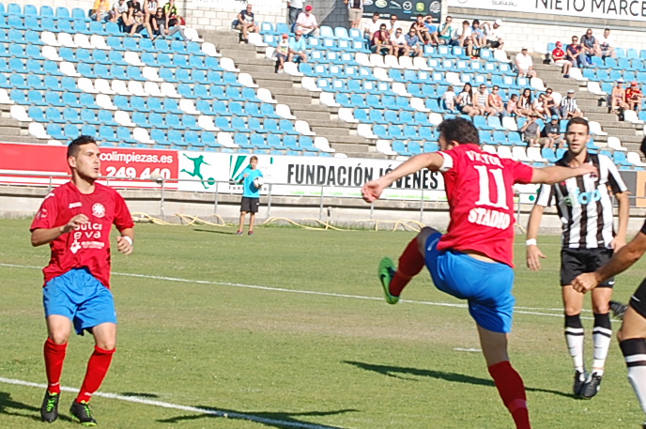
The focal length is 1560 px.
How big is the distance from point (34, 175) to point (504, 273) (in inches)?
1158

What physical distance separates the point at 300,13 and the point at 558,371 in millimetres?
36310

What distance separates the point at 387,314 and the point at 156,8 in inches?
1156

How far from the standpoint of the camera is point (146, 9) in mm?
47298

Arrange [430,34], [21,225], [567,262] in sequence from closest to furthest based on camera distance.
1. [567,262]
2. [21,225]
3. [430,34]

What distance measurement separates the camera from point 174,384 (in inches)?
508

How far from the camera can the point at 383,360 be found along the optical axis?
49.8ft

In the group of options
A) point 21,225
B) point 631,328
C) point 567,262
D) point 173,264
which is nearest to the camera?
point 631,328

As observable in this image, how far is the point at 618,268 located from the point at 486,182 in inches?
38.6

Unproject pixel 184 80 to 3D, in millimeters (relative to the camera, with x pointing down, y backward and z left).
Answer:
(-3908, -45341, 4023)

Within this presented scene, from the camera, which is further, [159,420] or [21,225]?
[21,225]

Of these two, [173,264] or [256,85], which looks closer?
[173,264]

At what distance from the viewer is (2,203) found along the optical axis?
124 ft

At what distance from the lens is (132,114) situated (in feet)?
141

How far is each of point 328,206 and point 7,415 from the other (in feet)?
100

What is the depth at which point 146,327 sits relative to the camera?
17132mm

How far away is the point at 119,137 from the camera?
4205 centimetres

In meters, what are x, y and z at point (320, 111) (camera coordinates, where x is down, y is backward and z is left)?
(-3.05, -45.88, 0.07)

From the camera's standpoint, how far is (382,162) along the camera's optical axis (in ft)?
140

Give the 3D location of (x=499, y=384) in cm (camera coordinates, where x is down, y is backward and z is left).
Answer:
(108, -985, -112)

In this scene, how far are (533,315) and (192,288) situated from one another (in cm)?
499

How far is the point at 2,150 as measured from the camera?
37.8m

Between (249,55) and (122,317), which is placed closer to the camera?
(122,317)
